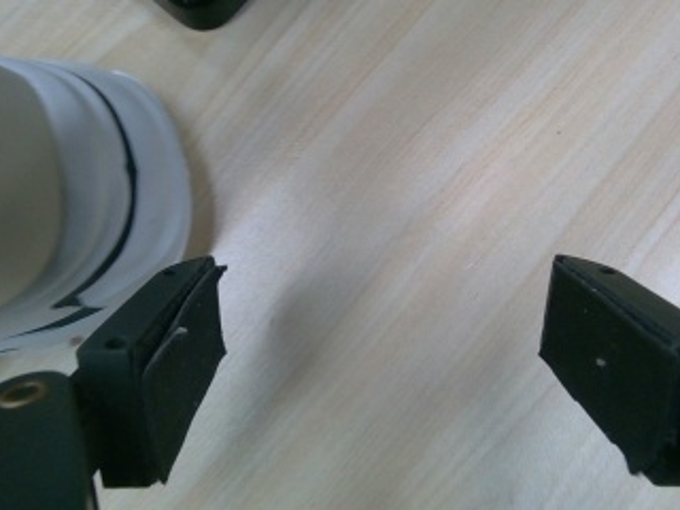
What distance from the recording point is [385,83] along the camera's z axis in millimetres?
155

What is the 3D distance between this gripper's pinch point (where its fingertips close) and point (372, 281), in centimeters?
3.6

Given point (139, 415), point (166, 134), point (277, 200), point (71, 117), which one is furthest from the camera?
point (277, 200)

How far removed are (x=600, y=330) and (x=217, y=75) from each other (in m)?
0.135

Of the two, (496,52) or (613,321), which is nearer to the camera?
(613,321)

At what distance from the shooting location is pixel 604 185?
0.153 meters

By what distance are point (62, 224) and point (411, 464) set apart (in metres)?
0.120

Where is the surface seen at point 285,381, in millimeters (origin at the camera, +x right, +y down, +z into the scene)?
(-17, 40, 147)

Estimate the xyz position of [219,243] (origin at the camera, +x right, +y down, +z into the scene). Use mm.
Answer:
(-39, -4, 150)

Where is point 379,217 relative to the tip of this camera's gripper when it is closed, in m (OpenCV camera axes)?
(0.004, -0.020, 0.038)

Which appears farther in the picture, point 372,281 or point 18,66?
point 372,281

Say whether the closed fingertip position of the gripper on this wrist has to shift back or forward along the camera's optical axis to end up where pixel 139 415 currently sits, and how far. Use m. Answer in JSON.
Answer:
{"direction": "back", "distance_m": 0.049}

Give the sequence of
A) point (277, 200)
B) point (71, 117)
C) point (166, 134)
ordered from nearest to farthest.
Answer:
point (71, 117)
point (166, 134)
point (277, 200)

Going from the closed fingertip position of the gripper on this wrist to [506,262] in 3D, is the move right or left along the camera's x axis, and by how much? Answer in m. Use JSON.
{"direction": "right", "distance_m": 0.045}

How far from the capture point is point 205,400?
146 millimetres

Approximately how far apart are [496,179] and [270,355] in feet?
0.307

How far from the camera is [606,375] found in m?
0.079

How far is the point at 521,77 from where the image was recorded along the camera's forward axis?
156 mm

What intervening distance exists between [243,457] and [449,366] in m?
0.071

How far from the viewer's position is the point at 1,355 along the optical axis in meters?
0.145

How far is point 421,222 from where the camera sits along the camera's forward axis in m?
0.151

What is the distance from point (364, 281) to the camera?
0.150 m

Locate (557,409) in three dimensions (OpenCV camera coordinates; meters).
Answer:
(0.069, 0.049, 0.146)

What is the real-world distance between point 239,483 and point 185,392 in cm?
8.2

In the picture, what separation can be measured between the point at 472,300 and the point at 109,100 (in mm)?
120

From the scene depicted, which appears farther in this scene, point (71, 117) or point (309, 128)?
point (309, 128)

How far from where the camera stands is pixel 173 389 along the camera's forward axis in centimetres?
7.4
